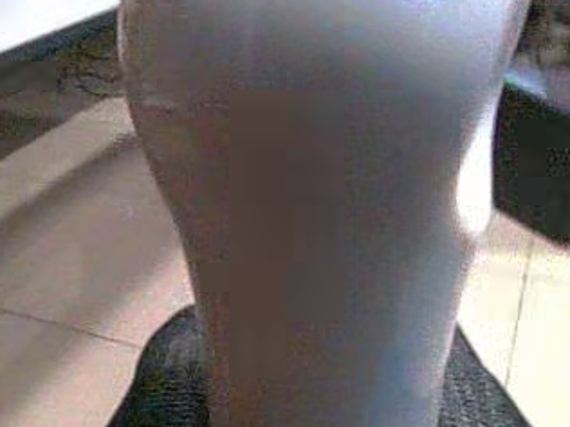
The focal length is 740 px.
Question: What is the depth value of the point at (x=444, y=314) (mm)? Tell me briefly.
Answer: Maybe 55 mm.

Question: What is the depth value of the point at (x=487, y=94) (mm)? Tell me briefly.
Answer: Maybe 60 mm.

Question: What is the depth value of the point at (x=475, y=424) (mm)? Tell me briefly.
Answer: Maybe 65 mm.

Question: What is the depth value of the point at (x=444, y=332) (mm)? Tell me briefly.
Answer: Maybe 56 mm.

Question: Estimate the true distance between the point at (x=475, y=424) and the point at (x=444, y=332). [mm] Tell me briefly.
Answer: Straight line: 14 mm.

